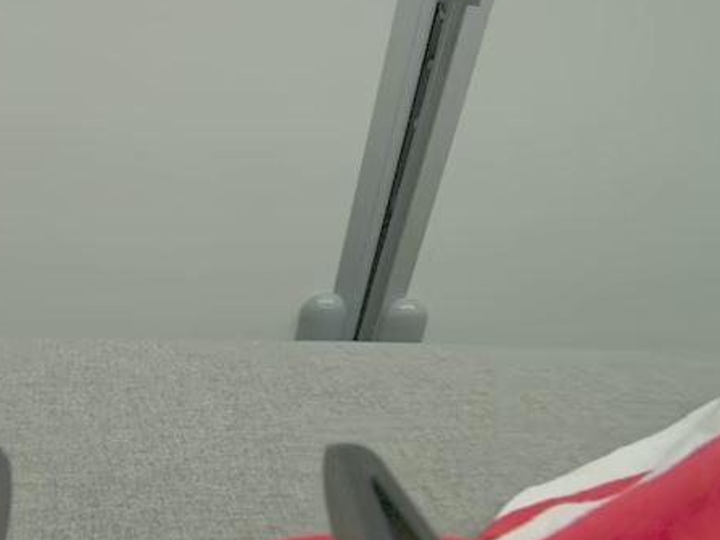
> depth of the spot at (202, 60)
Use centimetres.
58.4 cm
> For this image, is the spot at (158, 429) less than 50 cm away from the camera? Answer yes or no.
Yes
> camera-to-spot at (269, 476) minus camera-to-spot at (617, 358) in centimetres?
-15.4 cm
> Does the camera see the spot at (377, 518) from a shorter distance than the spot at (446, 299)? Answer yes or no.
Yes
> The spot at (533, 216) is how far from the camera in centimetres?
71.7 cm
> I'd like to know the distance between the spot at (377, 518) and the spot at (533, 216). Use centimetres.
64.5 cm
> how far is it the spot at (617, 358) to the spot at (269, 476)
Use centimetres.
21.1 cm
